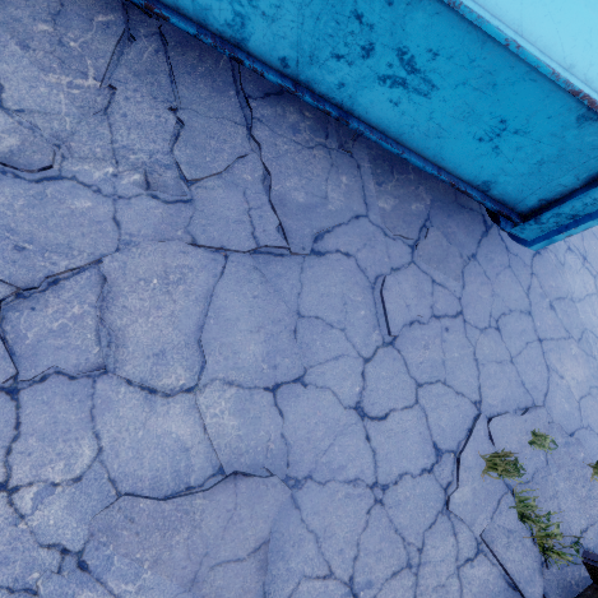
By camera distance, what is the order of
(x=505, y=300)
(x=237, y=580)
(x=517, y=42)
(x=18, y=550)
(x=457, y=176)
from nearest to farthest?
(x=517, y=42) < (x=18, y=550) < (x=237, y=580) < (x=457, y=176) < (x=505, y=300)

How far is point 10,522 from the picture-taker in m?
2.55

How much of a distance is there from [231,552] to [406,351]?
6.72ft

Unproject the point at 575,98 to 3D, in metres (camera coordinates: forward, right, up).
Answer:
(2.61, 1.97, 1.43)

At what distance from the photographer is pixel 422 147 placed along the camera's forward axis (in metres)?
3.53

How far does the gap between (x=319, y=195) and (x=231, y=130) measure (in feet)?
3.33

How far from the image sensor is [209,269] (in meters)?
3.32

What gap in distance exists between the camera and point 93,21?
3.62 metres

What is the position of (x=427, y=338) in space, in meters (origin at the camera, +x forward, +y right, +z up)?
(3.87, 1.26, -0.37)

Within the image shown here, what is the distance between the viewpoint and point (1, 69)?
10.8 ft

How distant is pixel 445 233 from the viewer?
439cm

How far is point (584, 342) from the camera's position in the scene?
4616 millimetres

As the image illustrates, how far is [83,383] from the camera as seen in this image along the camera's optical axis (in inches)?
112

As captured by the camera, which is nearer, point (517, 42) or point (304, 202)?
point (517, 42)

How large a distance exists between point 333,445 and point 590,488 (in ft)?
9.18

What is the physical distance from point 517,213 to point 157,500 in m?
3.88

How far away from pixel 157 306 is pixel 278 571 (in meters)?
1.98

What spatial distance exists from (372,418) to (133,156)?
9.60 feet

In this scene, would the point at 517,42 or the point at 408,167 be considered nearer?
the point at 517,42

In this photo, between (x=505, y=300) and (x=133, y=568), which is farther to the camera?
(x=505, y=300)

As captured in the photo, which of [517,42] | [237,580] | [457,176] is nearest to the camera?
[517,42]

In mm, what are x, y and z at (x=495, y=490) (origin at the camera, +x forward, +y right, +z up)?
(3606, 1766, -1692)

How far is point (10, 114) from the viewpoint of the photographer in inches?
127
